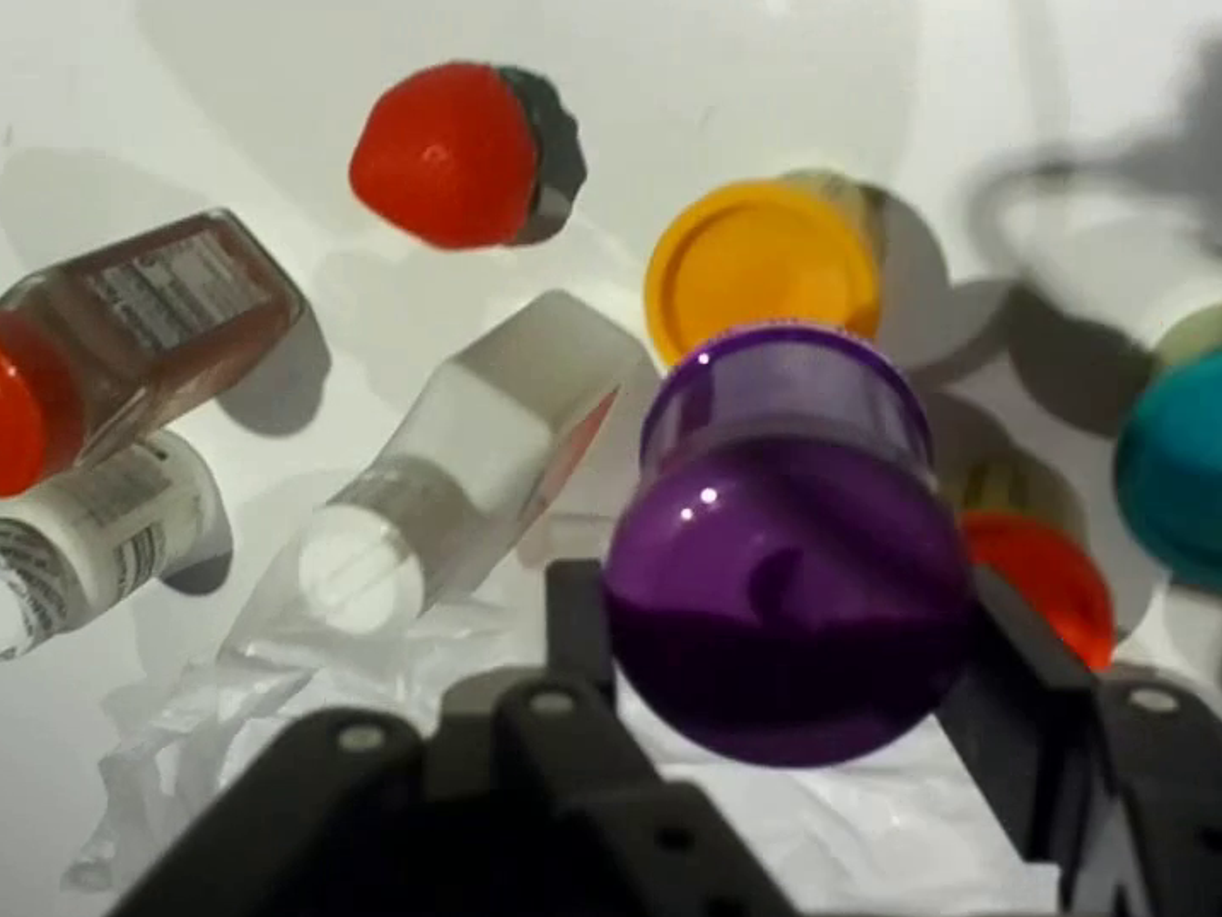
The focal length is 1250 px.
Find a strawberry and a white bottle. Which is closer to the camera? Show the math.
Strawberry: at (442, 173), depth ≈ 29.9 cm
White bottle: at (115, 523), depth ≈ 38.0 cm
Depths: 29.9 < 38.0
Closer: strawberry
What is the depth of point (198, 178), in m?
0.38
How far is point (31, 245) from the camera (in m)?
0.41
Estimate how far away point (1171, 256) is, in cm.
28.3
